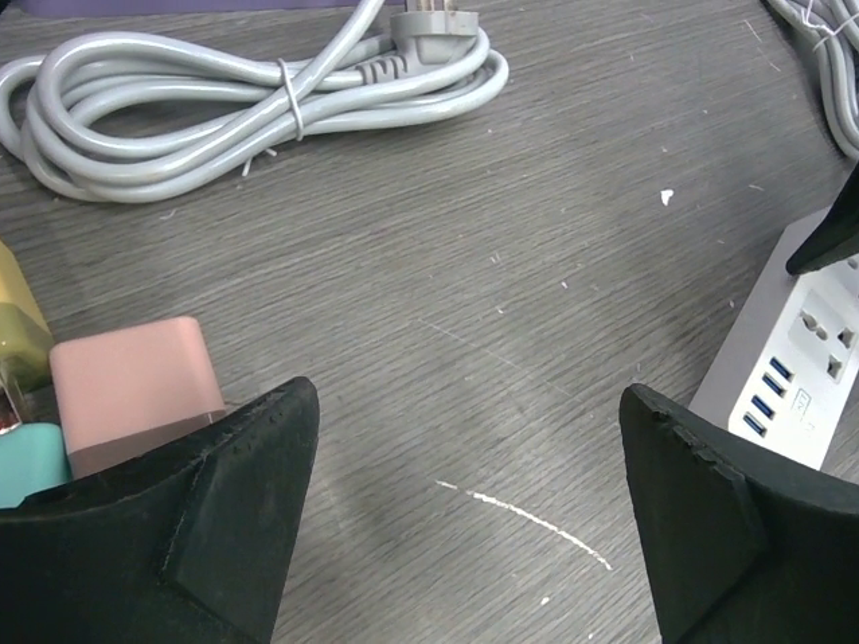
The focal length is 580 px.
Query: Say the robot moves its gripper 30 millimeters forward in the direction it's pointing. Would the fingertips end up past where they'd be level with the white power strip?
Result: Nope.
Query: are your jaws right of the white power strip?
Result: Nope.
